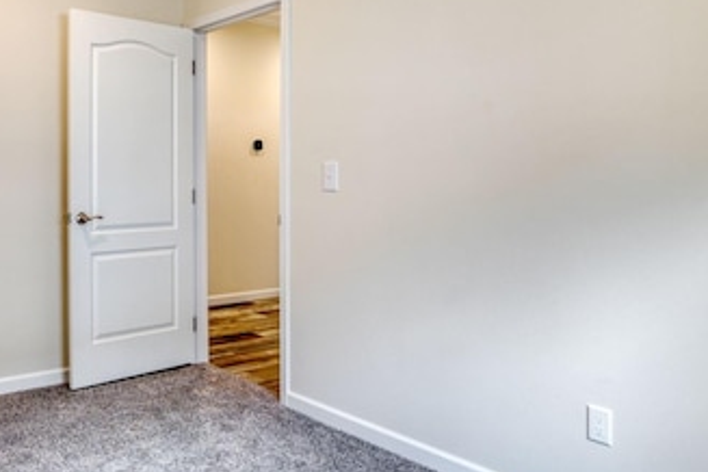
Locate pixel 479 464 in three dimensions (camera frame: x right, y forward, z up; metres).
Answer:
(0.45, 2.60, -0.83)

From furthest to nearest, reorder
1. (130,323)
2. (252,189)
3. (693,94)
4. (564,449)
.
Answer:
(252,189)
(130,323)
(564,449)
(693,94)

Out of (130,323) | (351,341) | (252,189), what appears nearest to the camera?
(351,341)

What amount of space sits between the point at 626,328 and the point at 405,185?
38.6 inches

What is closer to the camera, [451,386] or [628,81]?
[628,81]

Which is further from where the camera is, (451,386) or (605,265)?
(451,386)

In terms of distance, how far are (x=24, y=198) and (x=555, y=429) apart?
2.74 meters

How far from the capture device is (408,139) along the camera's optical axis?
275 cm

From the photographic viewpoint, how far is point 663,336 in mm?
2099

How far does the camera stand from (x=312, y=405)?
3.26m

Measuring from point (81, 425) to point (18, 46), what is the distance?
1.95 m

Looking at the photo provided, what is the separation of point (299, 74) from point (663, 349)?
194 cm

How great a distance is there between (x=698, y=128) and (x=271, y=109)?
4.44 m

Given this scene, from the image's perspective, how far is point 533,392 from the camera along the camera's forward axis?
2425 mm

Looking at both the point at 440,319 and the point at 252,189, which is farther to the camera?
the point at 252,189

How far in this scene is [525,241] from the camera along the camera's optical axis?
7.85ft

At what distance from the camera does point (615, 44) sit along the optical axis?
213 centimetres

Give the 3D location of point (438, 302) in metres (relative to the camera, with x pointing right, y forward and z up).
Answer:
(0.32, 2.69, -0.25)

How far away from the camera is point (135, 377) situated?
371 centimetres

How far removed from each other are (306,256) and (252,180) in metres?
2.83

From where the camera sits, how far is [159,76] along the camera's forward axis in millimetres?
3682

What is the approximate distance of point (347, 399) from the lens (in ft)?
10.2

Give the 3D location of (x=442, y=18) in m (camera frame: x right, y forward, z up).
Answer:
(0.33, 2.59, 0.84)
